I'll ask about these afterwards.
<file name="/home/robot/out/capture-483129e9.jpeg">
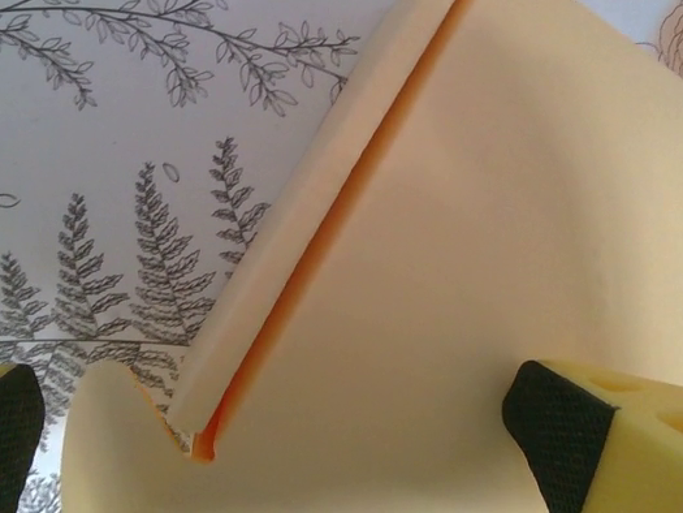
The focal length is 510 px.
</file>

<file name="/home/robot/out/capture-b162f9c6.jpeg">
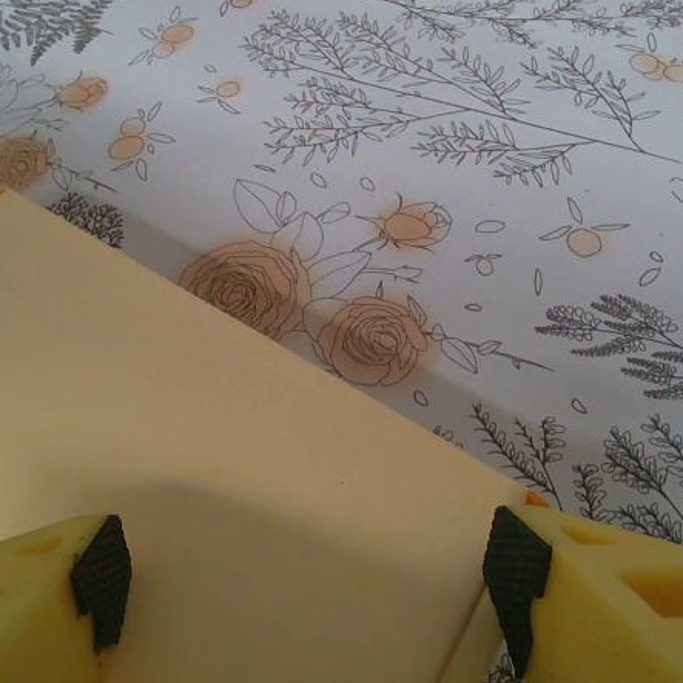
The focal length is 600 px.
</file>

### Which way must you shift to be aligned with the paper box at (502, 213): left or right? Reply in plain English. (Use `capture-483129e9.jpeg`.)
The paper box at (502, 213)? right.

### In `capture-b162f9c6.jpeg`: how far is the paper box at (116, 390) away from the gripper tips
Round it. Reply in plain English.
roughly 5 centimeters

